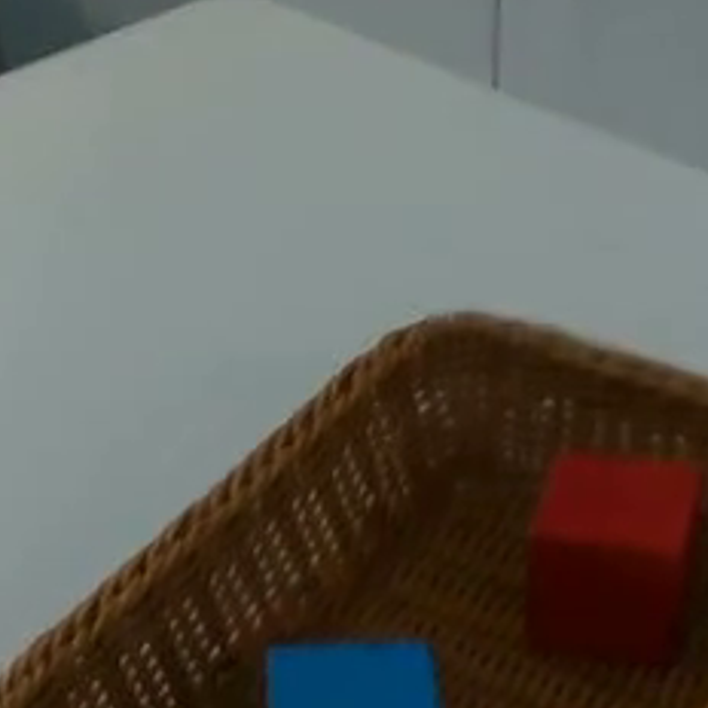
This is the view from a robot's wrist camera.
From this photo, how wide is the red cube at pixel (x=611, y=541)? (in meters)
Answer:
approximately 0.050 m
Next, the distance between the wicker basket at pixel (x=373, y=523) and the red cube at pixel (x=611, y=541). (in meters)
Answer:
approximately 0.108 m
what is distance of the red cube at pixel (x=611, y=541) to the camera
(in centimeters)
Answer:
approximately 59.2 cm
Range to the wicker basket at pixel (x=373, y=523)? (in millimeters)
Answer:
approximately 676 mm
